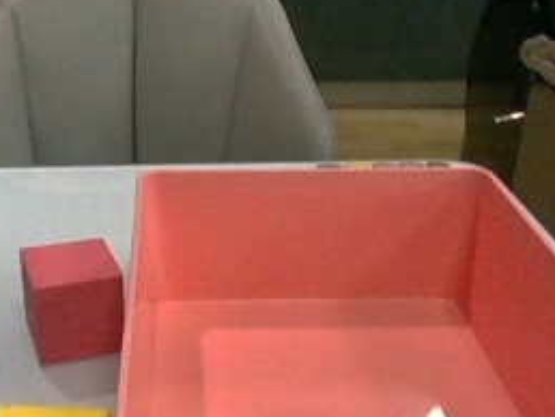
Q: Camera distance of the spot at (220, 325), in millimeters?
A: approx. 603 millimeters
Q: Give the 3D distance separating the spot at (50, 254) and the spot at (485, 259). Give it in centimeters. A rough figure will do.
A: approx. 29 centimeters
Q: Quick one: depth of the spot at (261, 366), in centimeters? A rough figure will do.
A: approx. 56 centimeters
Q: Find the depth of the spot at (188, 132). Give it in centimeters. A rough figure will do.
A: approx. 107 centimeters
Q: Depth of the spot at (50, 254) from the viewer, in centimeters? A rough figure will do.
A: approx. 56 centimeters
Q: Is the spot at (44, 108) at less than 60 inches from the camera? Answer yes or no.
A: yes
